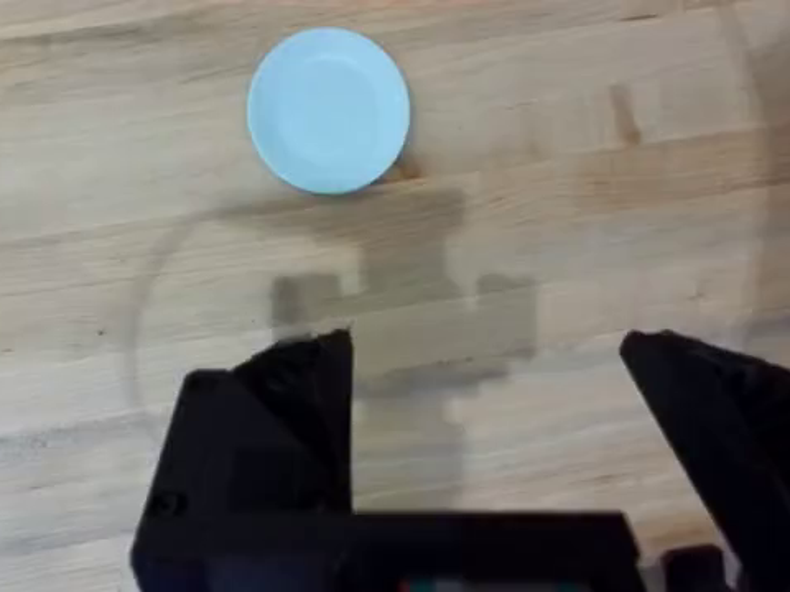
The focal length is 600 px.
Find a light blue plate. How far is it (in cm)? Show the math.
Position in the image: (329, 112)
Edges: (246, 111), (410, 111)
Size in the image = 410 − 246 = 164 px
Real size ≈ 11.6 cm
Distance = focal length × real size ÷ size in the image = 600 × 11.6 ÷ 164 = 42.4 cm
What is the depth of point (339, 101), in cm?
42.6
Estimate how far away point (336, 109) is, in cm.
42.6
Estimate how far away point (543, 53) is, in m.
0.436
